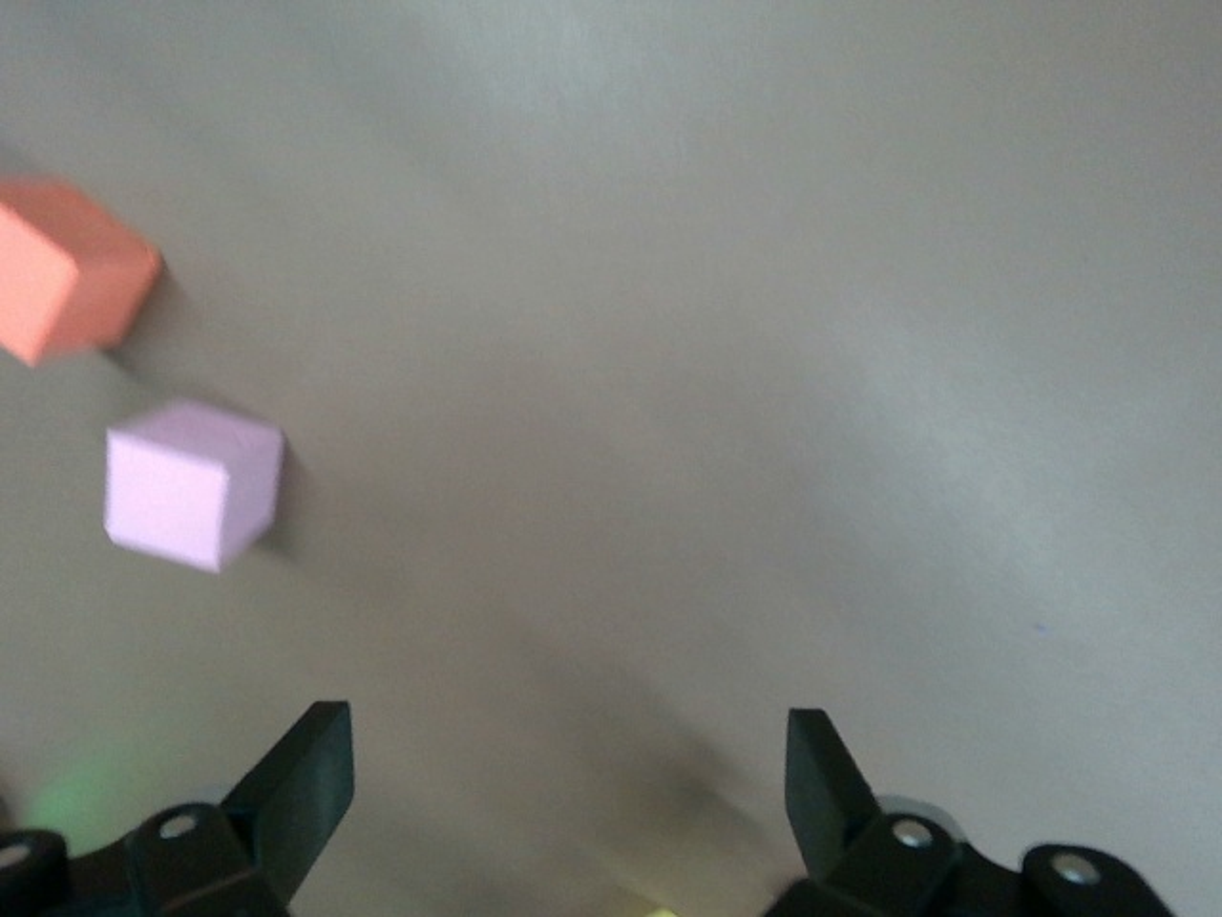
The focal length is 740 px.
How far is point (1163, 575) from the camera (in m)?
0.429
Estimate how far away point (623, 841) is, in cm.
52.5
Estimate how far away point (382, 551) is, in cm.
45.2
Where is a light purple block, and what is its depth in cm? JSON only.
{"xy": [193, 469], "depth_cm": 37.0}
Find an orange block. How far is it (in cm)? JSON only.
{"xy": [79, 272], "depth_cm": 34.2}
